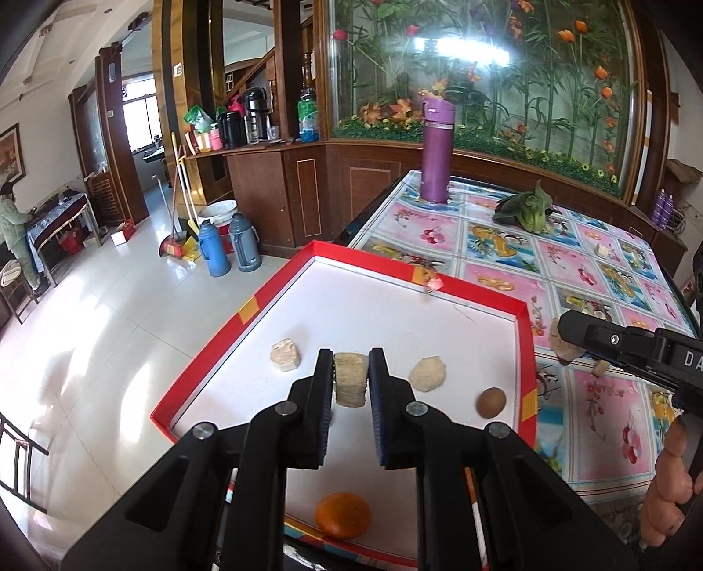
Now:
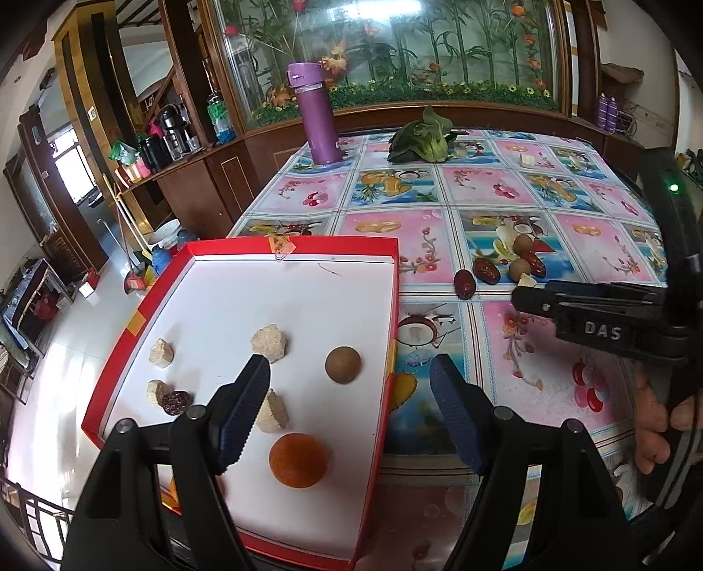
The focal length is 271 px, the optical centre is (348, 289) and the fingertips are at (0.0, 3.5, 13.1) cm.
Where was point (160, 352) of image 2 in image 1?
[289, 354]
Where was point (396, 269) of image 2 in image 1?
[528, 331]
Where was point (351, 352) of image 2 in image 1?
[503, 394]
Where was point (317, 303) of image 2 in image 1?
[460, 343]
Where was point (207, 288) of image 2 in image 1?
[334, 295]
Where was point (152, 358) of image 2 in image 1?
[276, 358]
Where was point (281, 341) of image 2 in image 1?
[444, 373]
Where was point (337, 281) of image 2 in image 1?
[473, 326]
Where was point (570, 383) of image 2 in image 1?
[621, 440]
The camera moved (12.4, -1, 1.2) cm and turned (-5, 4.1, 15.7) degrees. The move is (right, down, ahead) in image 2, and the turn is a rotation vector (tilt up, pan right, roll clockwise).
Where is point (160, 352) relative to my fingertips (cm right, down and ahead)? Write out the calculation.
Same point in image 1: (289, 354)
Lens distortion: too large to triangulate
Depth by eye ~ 20.0 cm
Right of the camera ~ -17.3 cm
Down from the camera ~ 5.8 cm
Offset = (right, down, depth) - fingertips = (-17.3, 5.8, 20.0) - (0.0, 3.5, 13.1) = (-17.3, 2.3, 6.9) cm
If I closed now, would that point be between the fingertips? no
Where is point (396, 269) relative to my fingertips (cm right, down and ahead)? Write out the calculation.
Same point in image 1: (528, 331)
Lens distortion: too large to triangulate
Depth by eye ~ 22.7 cm
Right of the camera = (x - centre x) * depth / focal length = (396 - 348) * 22.7 / 271 = 4.0 cm
Down from the camera = (y - centre y) * depth / focal length = (269 - 289) * 22.7 / 271 = -1.7 cm
Offset = (right, down, depth) - fingertips = (4.0, -1.7, 22.7) - (0.0, 3.5, 13.1) = (4.0, -5.2, 9.6) cm
If I closed now, would that point be between the fingertips? no
